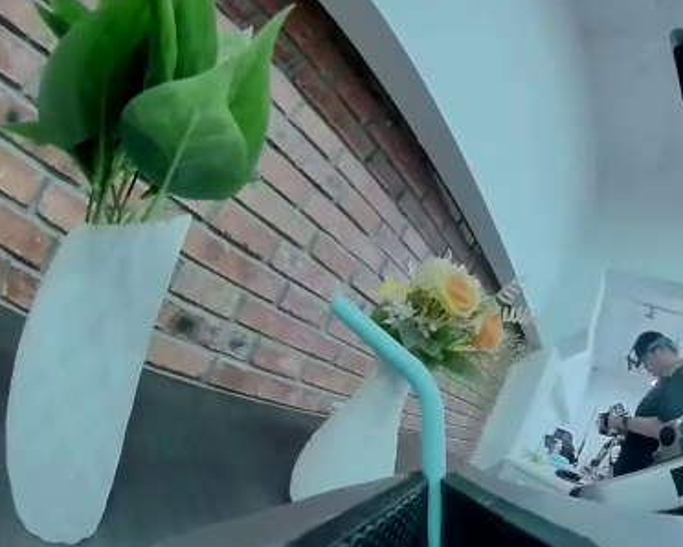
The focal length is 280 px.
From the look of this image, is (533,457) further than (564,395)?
No

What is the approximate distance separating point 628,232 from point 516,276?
4.382ft

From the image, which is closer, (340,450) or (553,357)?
(340,450)

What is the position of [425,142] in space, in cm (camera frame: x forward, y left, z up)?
(63.3, -17.8, 31.7)

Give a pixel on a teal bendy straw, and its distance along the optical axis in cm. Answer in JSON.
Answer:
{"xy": [432, 428], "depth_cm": 9.2}

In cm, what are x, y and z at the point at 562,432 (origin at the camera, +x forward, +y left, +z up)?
(228.1, -265.2, -190.7)

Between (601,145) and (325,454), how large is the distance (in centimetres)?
265.6

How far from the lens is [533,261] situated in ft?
3.102

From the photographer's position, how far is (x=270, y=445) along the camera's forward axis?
0.365 metres

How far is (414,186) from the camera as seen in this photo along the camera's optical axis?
2.324ft

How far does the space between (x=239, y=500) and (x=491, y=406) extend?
142.8 centimetres

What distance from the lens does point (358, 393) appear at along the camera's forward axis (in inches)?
10.43

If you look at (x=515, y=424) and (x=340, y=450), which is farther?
(x=515, y=424)

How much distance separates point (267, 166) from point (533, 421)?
5.551 ft

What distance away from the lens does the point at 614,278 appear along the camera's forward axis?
1.262 m

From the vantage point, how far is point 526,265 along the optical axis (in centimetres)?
90.1

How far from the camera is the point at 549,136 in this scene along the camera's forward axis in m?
0.907

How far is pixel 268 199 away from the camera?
52.1 centimetres
